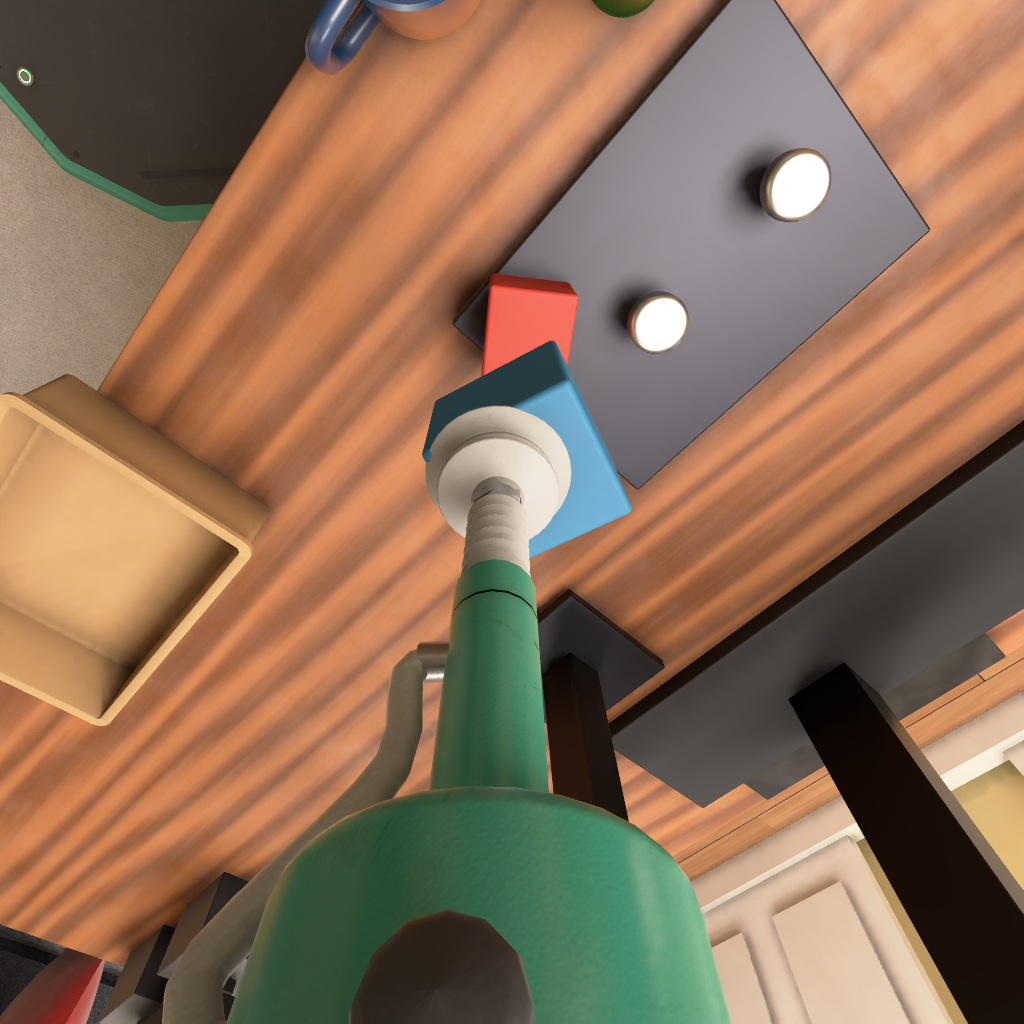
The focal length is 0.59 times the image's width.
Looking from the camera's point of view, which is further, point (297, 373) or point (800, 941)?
point (800, 941)

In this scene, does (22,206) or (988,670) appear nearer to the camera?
(22,206)

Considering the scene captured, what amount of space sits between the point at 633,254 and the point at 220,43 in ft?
2.66

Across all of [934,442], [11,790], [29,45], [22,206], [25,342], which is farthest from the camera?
[25,342]

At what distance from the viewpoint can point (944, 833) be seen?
16.19 inches

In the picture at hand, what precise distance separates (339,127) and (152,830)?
69.6 centimetres

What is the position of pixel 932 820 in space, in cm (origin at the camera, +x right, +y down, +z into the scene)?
(28.6, 21.0, 42.1)

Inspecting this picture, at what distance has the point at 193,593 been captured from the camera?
1.657 ft

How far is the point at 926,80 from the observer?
0.35 meters

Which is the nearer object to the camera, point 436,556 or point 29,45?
point 436,556

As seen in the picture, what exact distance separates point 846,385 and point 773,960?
85.79 inches

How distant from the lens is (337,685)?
1.850 feet

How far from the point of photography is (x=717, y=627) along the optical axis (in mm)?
543

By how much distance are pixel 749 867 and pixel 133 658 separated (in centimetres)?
224.3

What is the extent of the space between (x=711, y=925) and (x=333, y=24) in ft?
8.53

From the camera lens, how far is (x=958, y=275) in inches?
15.89

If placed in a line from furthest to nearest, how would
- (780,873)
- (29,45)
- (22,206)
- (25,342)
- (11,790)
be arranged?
(780,873)
(25,342)
(22,206)
(29,45)
(11,790)

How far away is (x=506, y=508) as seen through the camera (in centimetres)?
15.7

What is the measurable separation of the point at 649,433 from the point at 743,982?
2222 millimetres

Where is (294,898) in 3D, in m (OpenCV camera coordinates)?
(-0.021, 0.038, 0.061)

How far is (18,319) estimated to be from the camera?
4.008 feet

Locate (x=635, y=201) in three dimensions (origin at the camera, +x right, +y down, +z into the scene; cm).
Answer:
(7.3, -18.3, 36.4)

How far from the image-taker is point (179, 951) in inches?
25.68
